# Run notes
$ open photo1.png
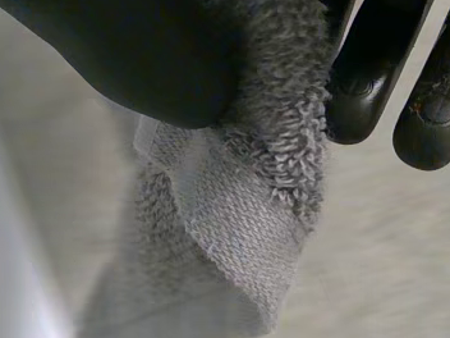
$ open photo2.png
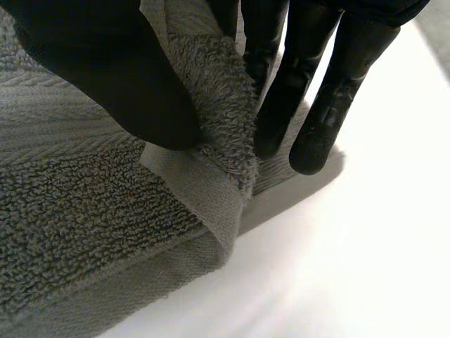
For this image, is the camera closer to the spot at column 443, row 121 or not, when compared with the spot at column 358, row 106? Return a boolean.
False

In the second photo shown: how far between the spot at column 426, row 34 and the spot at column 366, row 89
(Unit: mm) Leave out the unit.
227

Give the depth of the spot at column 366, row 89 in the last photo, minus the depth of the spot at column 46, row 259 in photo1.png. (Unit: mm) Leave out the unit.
-207

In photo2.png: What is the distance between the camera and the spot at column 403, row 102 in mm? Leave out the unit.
422

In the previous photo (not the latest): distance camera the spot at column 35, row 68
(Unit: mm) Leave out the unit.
635

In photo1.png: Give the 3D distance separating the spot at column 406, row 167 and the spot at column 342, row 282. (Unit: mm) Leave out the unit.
142

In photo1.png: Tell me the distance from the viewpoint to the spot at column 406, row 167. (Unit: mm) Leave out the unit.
529

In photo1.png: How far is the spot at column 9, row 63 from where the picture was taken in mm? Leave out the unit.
643

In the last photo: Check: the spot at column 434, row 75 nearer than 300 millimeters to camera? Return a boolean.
False

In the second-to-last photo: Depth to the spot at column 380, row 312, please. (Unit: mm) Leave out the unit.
518

